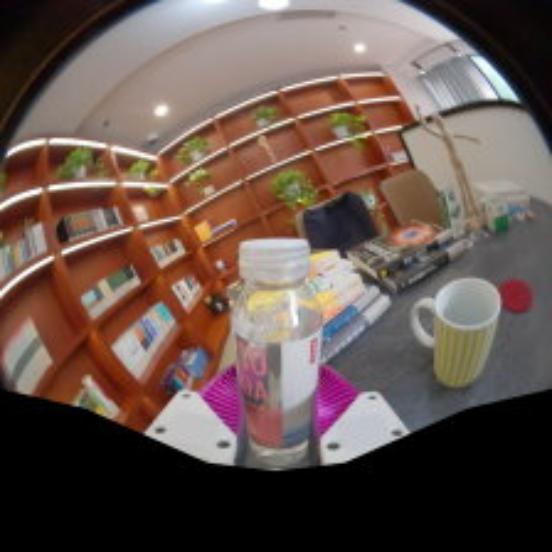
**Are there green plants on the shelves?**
Yes, there are several.

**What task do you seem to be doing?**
Holding or moving a bottle

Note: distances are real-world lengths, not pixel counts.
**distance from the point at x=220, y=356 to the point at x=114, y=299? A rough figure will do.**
About 118 cm, straight-line.

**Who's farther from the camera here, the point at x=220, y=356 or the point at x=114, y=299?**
I'd go with the point at x=220, y=356.

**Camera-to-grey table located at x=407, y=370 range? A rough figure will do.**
About 21 cm from the camera.

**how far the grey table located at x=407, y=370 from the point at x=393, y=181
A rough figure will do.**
Just about 104 cm.

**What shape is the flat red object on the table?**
The flat red object is round, like a disc.

